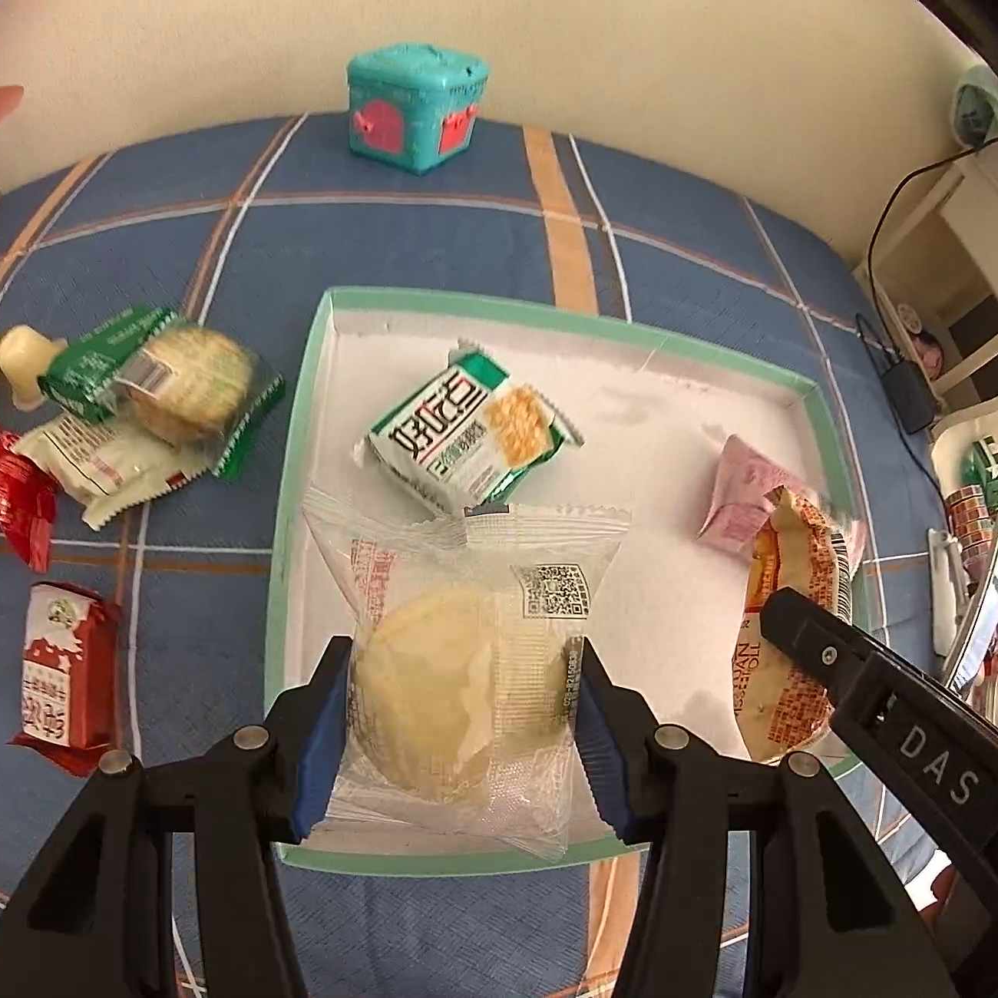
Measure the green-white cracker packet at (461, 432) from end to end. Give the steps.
Physical size ≈ 5.2 cm
Endpoints: (419, 389), (514, 486)
Size in pixels = √((514 - 419)² + (486 - 389)²) = 136 px
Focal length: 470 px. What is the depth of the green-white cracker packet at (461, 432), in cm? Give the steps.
Distance from the camera = focal length · physical size / size in pixels = 470 · 5.2 / 136 = 18.0 cm
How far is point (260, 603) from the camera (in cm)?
17.5
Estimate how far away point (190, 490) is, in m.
0.183
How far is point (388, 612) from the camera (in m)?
0.098
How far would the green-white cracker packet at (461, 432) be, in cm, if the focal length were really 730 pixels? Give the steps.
Distance from the camera = focal length · physical size / size in pixels = 730 · 5.2 / 136 = 27.9 cm
